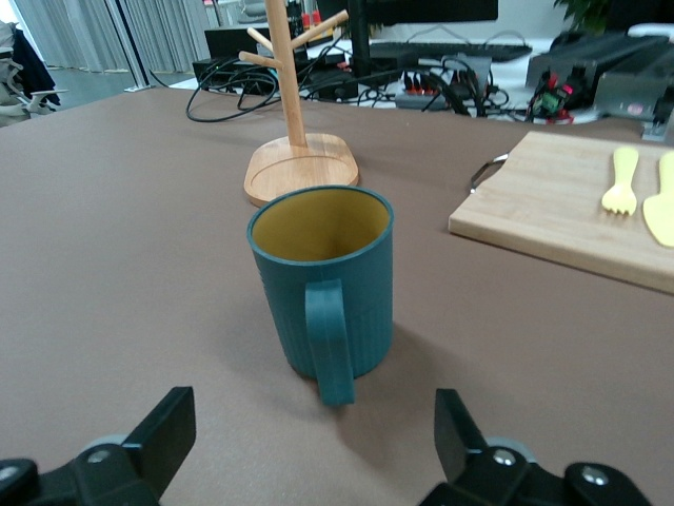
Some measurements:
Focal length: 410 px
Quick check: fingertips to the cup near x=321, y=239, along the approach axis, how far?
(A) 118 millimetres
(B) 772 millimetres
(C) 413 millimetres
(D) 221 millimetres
(A)
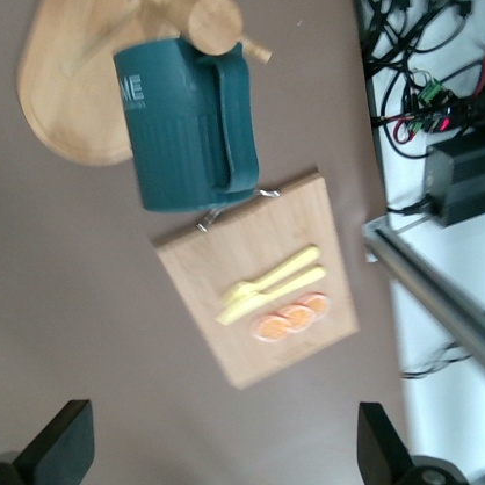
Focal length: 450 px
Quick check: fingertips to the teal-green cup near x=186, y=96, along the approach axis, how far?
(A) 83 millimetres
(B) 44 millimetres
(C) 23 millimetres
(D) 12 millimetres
(A)
